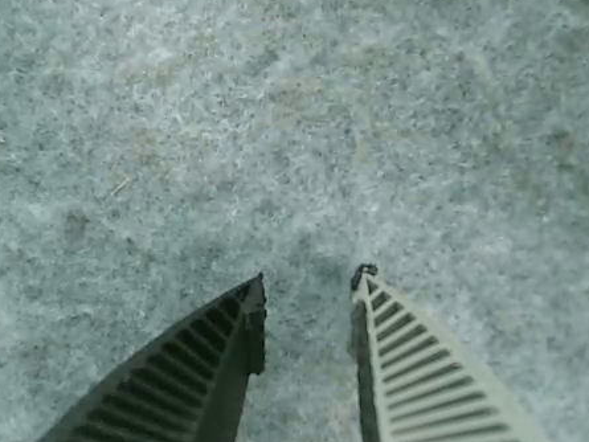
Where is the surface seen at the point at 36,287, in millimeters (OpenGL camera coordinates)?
(-58, -15, -135)

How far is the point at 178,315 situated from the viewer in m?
0.132

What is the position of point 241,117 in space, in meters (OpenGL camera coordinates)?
(-0.012, 0.023, -0.133)

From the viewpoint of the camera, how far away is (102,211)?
0.442 ft

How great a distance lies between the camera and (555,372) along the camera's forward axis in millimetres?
125

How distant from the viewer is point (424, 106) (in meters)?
0.130

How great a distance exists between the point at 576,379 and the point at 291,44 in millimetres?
92

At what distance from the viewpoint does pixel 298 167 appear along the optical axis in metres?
0.131

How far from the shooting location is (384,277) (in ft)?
0.422

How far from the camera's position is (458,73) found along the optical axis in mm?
129

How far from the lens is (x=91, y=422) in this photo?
0.274 ft

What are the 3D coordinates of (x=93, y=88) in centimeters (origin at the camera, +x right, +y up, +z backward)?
(-4.6, 3.1, -13.6)

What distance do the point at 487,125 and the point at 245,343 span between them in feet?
0.224

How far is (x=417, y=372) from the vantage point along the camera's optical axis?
89 mm

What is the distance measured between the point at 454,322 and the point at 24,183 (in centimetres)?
10.1

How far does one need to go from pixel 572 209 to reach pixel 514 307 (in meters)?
0.024

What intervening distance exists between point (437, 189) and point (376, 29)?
0.038 meters
